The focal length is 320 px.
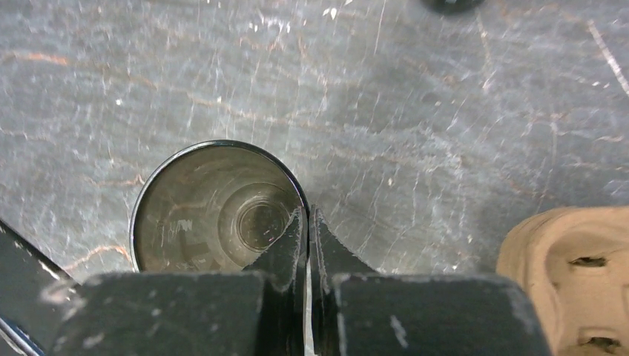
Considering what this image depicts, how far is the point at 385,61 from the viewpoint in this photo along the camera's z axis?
27.1cm

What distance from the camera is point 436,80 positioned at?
0.26 metres

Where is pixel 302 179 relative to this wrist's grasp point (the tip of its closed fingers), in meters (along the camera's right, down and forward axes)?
(-0.007, -0.016, 0.120)

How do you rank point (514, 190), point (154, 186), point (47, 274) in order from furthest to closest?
1. point (47, 274)
2. point (514, 190)
3. point (154, 186)

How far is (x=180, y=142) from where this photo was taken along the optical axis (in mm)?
294

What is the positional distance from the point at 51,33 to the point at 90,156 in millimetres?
148

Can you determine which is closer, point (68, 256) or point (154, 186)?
point (154, 186)

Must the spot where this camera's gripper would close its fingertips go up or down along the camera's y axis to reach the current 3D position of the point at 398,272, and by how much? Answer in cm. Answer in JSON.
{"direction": "down", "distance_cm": 5.6}

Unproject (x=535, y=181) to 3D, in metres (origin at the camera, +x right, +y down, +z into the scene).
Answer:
(0.168, 0.002, 0.239)

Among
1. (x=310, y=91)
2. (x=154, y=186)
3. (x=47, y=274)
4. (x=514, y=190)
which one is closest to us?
(x=154, y=186)

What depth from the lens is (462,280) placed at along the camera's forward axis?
0.03 m

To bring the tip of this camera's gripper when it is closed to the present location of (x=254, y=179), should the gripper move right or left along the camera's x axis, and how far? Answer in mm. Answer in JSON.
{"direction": "left", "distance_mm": 33}

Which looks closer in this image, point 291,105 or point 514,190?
point 514,190

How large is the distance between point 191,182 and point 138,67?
208mm

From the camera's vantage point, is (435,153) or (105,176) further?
(105,176)

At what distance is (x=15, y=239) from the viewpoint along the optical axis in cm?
31.1

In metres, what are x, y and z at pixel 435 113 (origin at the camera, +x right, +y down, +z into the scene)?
(0.099, -0.053, 0.258)

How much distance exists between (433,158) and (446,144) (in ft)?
0.05

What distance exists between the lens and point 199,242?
184 mm

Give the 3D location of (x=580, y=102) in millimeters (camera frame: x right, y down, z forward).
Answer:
(203, -58, 241)

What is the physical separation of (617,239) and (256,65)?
27.8 centimetres

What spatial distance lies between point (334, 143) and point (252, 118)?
78mm

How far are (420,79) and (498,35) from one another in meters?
0.07

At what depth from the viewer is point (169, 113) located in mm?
300

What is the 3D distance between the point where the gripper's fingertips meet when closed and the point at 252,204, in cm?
6.4

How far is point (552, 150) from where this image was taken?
0.24 metres

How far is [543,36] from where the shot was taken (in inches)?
9.91
